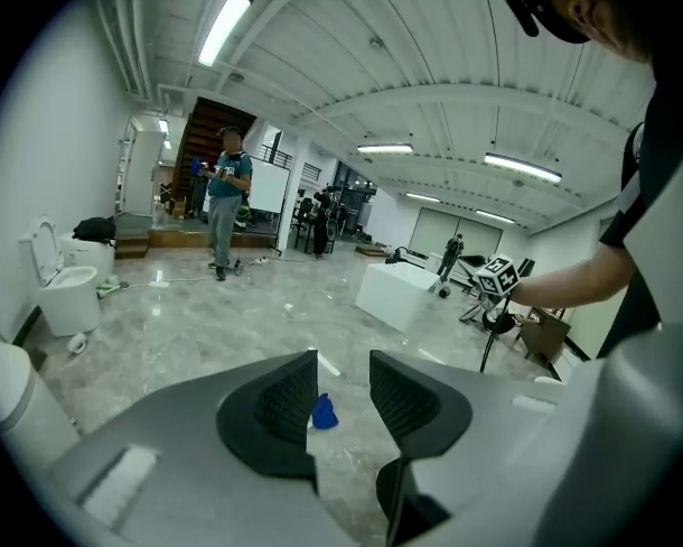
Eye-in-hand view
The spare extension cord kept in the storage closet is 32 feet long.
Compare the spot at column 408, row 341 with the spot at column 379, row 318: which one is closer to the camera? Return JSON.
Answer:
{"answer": "spot at column 408, row 341"}
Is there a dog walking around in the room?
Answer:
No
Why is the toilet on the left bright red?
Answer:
It isn't red; the toilet is white.
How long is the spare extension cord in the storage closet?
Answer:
The spare extension cord is 32 feet long.
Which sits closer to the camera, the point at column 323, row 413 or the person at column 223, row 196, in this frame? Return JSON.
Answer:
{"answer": "point at column 323, row 413"}
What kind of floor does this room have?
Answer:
Shiny, grey marble-look flooring
